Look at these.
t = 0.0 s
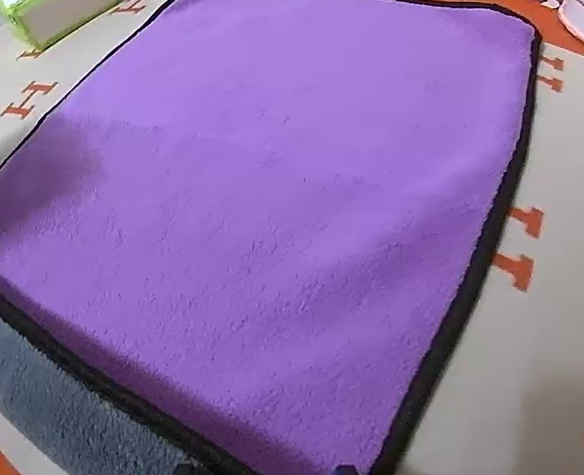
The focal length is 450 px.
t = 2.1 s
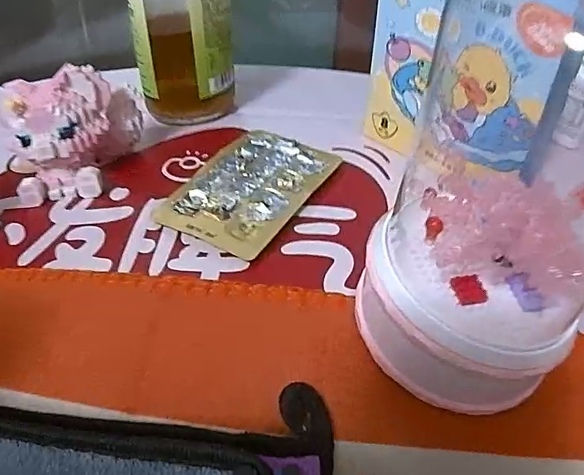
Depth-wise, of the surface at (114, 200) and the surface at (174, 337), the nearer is the surface at (174, 337).
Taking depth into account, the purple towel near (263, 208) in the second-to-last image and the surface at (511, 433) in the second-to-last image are 13 cm apart.
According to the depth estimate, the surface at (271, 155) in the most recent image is 30 cm from the camera.
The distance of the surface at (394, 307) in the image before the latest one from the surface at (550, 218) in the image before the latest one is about 9 cm.
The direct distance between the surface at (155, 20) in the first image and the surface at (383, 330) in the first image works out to 31 cm.
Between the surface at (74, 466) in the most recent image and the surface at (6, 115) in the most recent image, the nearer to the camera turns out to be the surface at (74, 466) in the most recent image.
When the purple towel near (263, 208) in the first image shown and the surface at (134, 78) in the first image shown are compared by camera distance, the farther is the surface at (134, 78) in the first image shown.
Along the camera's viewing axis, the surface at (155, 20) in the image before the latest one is 33 cm out.
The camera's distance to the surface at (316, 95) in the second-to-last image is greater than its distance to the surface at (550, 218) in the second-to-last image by 6 cm.
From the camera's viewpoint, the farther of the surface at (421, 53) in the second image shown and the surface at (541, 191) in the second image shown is the surface at (421, 53) in the second image shown.
